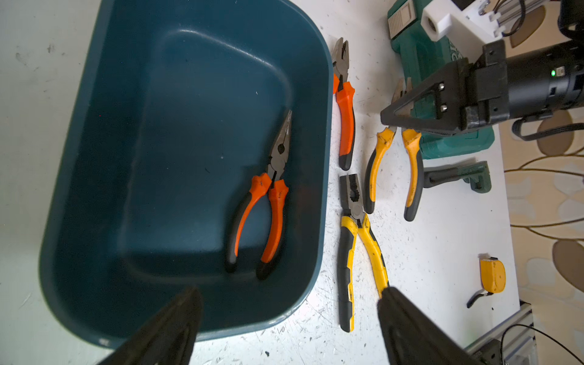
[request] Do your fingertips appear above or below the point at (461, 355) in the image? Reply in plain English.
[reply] The fingertips appear above the point at (461, 355) in the image.
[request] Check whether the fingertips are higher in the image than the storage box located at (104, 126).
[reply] No.
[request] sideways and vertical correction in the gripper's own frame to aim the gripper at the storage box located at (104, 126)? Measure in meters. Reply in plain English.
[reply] To line the gripper up with the storage box located at (104, 126) in its own frame, it should move 0.115 meters to the left and 0.059 meters up.
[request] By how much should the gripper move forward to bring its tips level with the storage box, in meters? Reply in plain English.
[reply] Moving straight along its axis, the tool tip reaches the level of the storage box after 0.064 meters.
